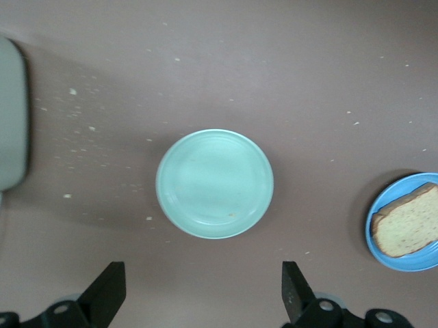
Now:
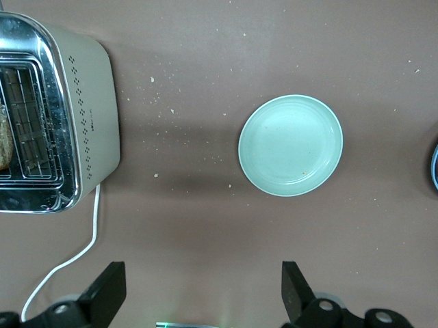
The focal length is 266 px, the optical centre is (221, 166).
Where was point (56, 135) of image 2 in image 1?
out of view
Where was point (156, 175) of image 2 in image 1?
[68, 195]
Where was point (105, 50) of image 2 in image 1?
[20, 51]
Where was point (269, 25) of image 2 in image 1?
[204, 54]
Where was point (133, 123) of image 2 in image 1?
[46, 135]
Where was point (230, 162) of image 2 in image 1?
[151, 192]
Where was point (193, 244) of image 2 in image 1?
hidden
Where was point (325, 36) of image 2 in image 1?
[263, 74]
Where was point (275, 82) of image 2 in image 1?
[207, 113]
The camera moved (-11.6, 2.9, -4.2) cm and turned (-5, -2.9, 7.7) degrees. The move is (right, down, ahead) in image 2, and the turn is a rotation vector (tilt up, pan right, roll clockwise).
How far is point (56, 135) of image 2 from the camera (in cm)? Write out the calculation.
Same point in image 1: out of view, so can't triangulate
Depth by eye ≈ 32.6 cm
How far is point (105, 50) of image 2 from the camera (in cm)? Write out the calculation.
Same point in image 1: (20, 51)
Lens distortion: small
Corrected for the turn = (20, 51) rotated by (5, 2.9, -7.7) degrees = (19, 55)
Disparity in x = 19 − 105 = -86 px
Pixels from centre = 19 − 221 = -202 px
Depth = (focal length × move right − pixels from centre × move ahead) ÷ disparity = (266 × (-11.6) − (-202) × (-4.2)) ÷ (-86) = (-3085.6 − 848.4) ÷ (-86) = -3934 ÷ (-86) = 45.7 cm
